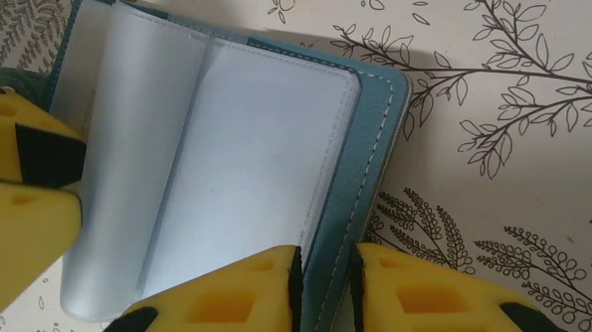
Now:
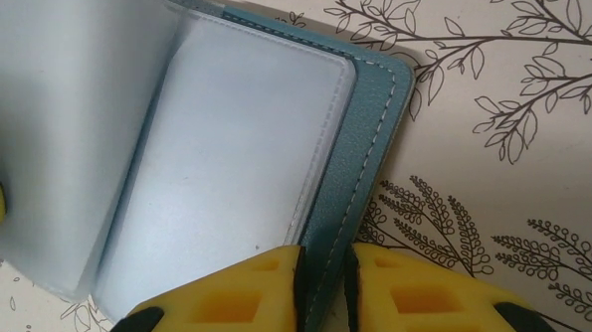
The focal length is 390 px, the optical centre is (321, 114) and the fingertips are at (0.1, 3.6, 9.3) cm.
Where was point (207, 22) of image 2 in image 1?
[230, 48]
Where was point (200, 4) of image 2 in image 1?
[228, 34]
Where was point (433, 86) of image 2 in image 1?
[424, 111]
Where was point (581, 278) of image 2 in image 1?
[549, 277]
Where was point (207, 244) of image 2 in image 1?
[229, 252]
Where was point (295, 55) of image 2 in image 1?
[306, 72]
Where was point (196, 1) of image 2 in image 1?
[225, 32]
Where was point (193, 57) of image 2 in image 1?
[219, 78]
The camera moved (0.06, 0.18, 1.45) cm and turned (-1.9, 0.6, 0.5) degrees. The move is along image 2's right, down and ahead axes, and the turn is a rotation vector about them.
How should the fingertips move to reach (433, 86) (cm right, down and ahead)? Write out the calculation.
Same point in image 1: (424, 111)
Lens distortion: small
Without the rotation = (424, 111) rotated by (1.9, -0.6, -0.5) degrees = (420, 97)
Parallax in x = 420 - 433 = -13 px
Pixels from centre = 420 - 321 = 99 px
Depth = (focal length · move right - pixels from centre · move ahead) / parallax = (390 · 0.06 - 99 · 1.45) / (-13) = (23.4 - 143.55) / (-13) = -120.15 / (-13) = 9.2 cm
Right of the camera = (x - centre x) · depth / focal length = (433 - 321) · 9.2 / 390 = 2.6 cm
Down from the camera = (y - centre y) · depth / focal length = (86 - 114) · 9.2 / 390 = -0.7 cm
Offset = (right, down, depth) - fingertips = (2.6, -0.7, 9.2) - (0.1, 3.6, 9.3) = (2.5, -4.3, -0.1) cm
Between the fingers? no
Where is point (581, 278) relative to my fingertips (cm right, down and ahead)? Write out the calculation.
Same point in image 1: (549, 277)
Lens distortion: small
Without the rotation = (549, 277) rotated by (1.9, -0.6, -0.5) degrees = (542, 259)
Parallax in x = 542 - 581 = -39 px
Pixels from centre = 542 - 321 = 221 px
Depth = (focal length · move right - pixels from centre · move ahead) / parallax = (390 · 0.06 - 221 · 1.45) / (-39) = (23.4 - 320.45) / (-39) = -297.05 / (-39) = 7.6 cm
Right of the camera ≈ 5.2 cm
Down from the camera ≈ 3.3 cm
Offset = (right, down, depth) - fingertips = (5.2, 3.3, 7.6) - (0.1, 3.6, 9.3) = (5.1, -0.3, -1.7) cm
Between the fingers? no
